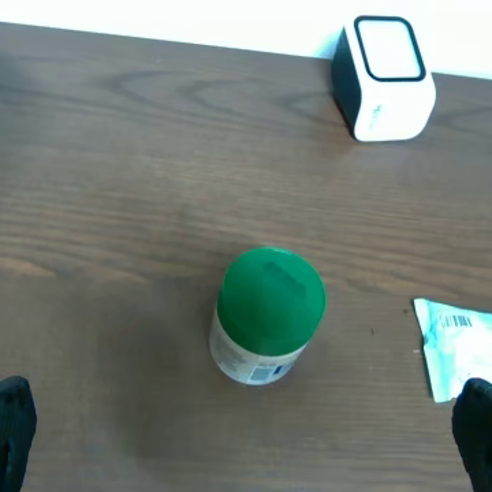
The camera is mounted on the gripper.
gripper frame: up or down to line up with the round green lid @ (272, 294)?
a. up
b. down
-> b
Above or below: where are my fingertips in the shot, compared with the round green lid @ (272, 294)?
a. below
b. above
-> a
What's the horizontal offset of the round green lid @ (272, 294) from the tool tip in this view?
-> right: 0.019 m
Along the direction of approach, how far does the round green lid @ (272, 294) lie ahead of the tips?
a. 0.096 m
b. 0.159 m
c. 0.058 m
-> b
